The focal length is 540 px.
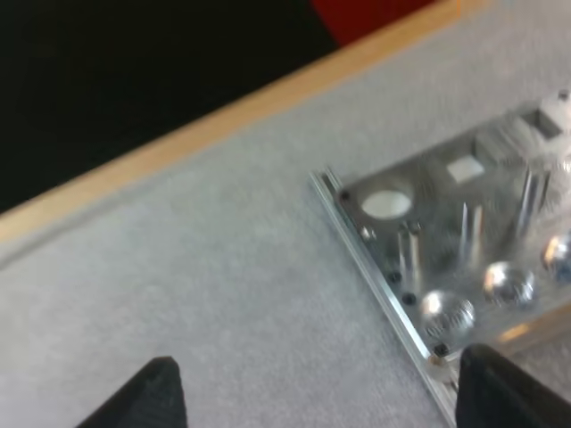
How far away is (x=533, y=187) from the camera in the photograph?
42.0 cm

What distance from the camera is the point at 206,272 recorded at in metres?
0.55

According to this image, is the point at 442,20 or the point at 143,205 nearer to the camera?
the point at 143,205

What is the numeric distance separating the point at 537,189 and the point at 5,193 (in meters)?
0.87

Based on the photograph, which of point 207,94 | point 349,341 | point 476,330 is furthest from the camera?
point 207,94

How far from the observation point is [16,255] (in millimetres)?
622

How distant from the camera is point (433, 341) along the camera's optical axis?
40.1 cm

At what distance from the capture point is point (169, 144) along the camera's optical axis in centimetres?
68.2

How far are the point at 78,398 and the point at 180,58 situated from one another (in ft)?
2.06

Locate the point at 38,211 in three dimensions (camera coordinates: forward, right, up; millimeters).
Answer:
(658, -310, 15)

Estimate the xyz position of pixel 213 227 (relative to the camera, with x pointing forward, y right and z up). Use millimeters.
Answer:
(582, -89, -4)

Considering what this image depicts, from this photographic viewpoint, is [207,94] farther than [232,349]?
Yes

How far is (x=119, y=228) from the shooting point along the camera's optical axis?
2.004 ft

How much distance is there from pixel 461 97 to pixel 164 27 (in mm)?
520

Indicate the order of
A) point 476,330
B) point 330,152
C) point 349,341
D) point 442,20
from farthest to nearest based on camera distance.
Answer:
point 442,20, point 330,152, point 349,341, point 476,330

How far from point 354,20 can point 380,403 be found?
0.81 metres

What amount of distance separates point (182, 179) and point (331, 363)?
11.43 inches

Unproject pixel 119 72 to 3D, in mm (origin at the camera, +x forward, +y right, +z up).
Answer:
(910, -296, 252)

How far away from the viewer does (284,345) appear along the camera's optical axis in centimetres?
48.5

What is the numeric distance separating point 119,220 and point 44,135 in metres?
0.41

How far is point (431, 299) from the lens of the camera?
419mm

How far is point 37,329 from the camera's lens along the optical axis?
555 millimetres

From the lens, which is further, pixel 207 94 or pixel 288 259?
pixel 207 94
